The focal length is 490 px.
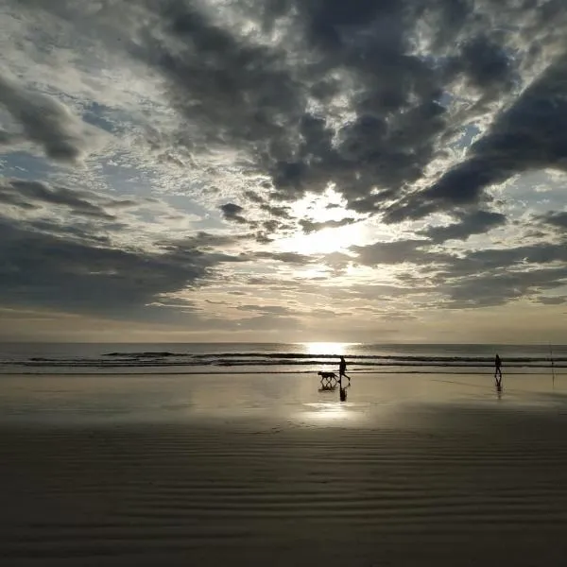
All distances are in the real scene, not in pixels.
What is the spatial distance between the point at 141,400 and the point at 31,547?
16.0 m

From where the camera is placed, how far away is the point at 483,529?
6133 millimetres

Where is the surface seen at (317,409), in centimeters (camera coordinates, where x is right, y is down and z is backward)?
(124, 465, -1825)

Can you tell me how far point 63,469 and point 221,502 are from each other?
3771mm

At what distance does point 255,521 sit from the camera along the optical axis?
6.40 meters

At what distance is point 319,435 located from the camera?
40.8ft

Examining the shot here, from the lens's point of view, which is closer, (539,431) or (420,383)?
(539,431)

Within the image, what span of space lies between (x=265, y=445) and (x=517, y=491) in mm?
5311

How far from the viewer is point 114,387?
26.5 metres

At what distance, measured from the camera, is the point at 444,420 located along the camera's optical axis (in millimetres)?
15281

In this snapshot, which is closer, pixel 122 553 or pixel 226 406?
pixel 122 553

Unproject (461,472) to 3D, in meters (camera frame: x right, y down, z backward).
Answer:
(3.17, 3.37, -8.80)

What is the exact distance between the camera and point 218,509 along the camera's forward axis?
6801mm

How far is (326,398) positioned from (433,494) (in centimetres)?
1524

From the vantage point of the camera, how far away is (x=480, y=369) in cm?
4825

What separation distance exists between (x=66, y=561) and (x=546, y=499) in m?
6.49

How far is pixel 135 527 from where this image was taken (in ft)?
20.2

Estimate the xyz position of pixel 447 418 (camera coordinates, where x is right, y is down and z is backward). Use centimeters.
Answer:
(530, 435, -1599)

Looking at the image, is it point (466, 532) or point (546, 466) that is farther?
point (546, 466)

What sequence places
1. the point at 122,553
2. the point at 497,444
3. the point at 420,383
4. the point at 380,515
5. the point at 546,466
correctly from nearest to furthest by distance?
1. the point at 122,553
2. the point at 380,515
3. the point at 546,466
4. the point at 497,444
5. the point at 420,383

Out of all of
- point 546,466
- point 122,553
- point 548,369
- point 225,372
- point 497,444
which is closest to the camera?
point 122,553

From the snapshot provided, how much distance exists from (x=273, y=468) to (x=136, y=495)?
2631mm

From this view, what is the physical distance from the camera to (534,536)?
5930 millimetres
